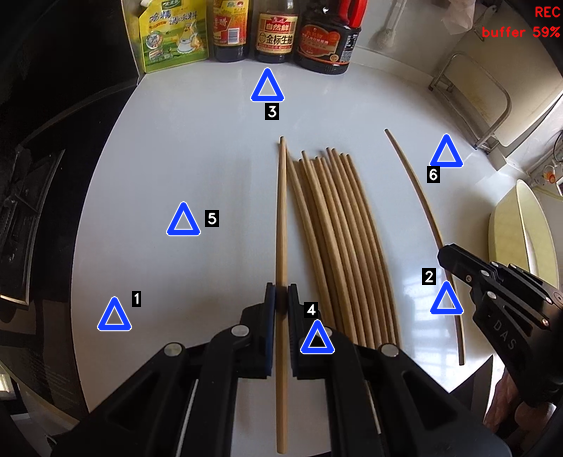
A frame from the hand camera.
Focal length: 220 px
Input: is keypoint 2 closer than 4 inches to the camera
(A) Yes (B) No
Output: B
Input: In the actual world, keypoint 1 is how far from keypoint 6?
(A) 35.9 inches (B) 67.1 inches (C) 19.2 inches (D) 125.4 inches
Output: C
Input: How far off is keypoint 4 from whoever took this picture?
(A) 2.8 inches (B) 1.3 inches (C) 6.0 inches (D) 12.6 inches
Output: A
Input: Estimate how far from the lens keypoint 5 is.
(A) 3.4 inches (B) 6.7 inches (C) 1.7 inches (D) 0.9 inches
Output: B
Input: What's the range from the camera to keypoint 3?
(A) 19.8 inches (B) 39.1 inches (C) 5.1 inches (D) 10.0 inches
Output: D
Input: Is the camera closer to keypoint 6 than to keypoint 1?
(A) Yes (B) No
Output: B
